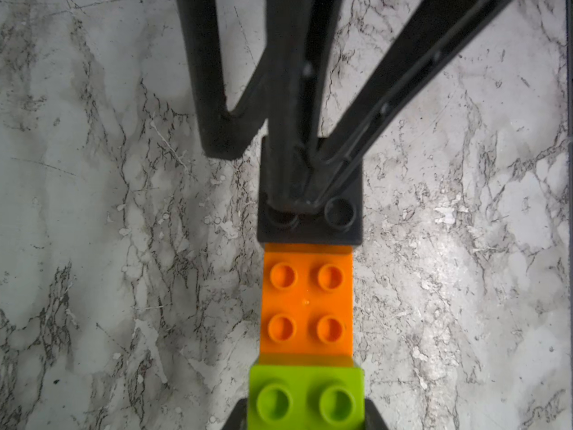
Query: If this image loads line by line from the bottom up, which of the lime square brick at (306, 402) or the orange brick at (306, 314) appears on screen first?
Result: the lime square brick
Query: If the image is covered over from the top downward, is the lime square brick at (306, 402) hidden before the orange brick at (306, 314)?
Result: no
